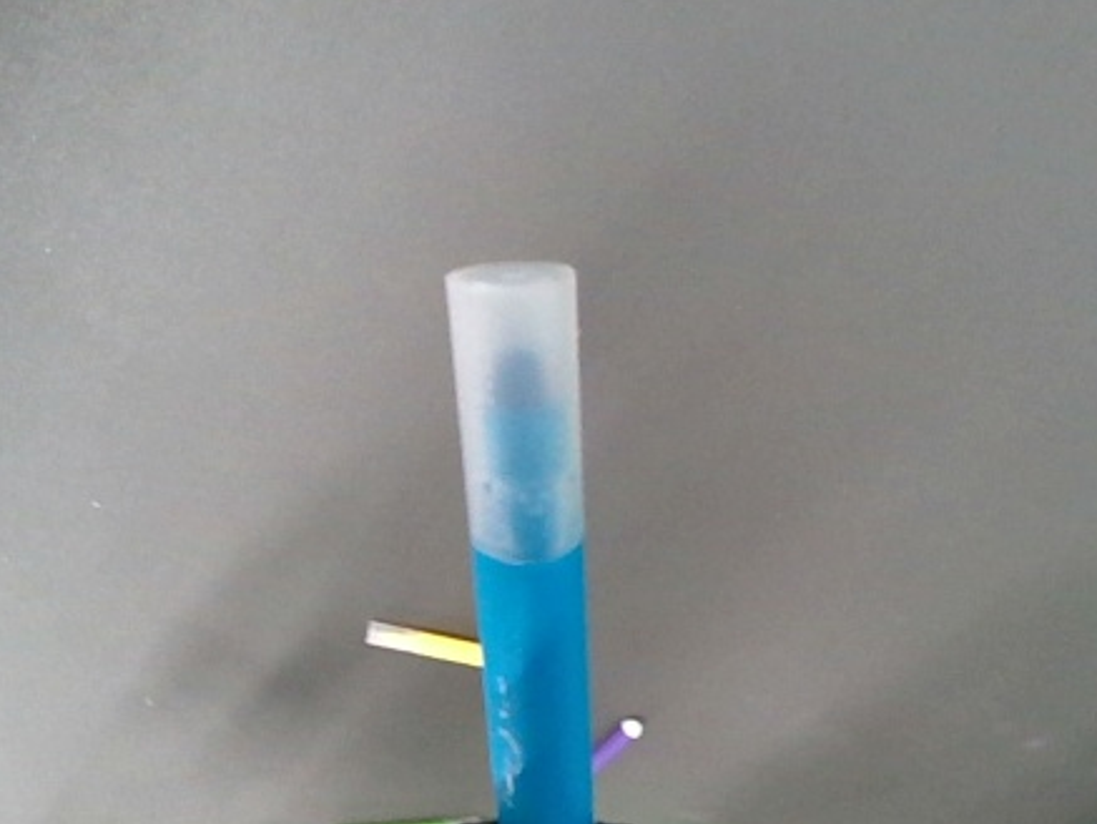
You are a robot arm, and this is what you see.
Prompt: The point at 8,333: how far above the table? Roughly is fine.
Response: Its height is 0 cm.

